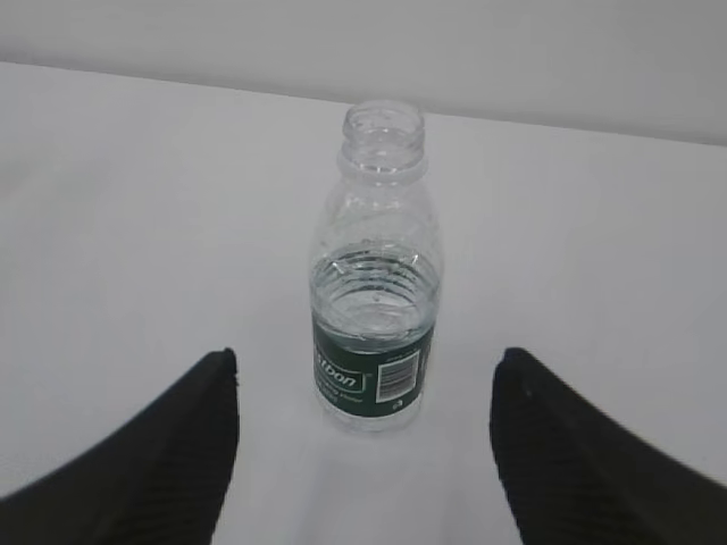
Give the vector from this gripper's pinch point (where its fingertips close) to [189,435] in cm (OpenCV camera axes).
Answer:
(-2.7, 0.4, -3.2)

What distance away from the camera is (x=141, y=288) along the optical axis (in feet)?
1.193

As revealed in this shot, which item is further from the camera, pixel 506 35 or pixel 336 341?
pixel 506 35

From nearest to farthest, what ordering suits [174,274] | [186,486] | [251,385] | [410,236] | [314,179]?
[186,486], [410,236], [251,385], [174,274], [314,179]

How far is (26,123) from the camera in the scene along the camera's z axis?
0.506m

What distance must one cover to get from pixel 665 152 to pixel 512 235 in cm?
19.6

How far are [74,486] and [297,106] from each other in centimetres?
51.0

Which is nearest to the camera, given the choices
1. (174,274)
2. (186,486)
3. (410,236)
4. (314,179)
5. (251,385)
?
(186,486)

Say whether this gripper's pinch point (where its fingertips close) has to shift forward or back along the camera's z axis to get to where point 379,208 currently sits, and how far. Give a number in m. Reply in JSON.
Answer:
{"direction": "forward", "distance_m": 0.086}

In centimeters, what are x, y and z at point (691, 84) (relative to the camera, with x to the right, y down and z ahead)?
(28.9, -14.9, 50.0)

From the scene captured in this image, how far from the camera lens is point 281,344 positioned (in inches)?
13.17

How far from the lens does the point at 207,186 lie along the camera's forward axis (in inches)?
17.64

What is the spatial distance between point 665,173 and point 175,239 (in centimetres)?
40.4

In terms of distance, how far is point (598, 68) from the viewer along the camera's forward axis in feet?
1.661

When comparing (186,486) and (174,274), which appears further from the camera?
(174,274)

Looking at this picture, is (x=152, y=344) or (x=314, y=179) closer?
(x=152, y=344)

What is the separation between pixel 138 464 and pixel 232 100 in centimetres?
51.9

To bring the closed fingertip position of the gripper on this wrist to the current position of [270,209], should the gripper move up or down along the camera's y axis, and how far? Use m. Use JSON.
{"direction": "up", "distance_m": 0.058}

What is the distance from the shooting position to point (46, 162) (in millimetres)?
461

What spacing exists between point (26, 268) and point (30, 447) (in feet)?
0.455

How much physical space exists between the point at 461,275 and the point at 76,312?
24.8 cm

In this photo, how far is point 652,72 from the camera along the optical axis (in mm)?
499

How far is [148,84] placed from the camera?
56.9 cm

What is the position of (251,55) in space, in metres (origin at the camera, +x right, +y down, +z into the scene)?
(-0.115, -0.198, 0.563)

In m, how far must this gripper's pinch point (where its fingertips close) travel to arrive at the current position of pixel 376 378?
0.132

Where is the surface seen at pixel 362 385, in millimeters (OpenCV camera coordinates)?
(-1, 61, 253)

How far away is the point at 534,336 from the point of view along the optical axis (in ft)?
1.130
